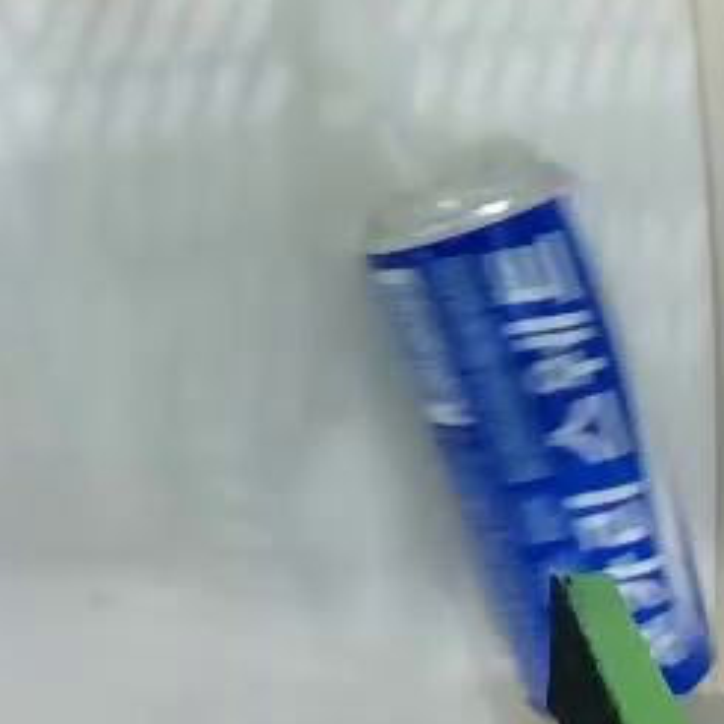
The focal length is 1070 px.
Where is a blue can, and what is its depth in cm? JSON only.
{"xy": [477, 267], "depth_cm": 22.9}
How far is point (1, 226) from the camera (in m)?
0.254
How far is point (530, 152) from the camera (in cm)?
25.2
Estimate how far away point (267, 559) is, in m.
0.269
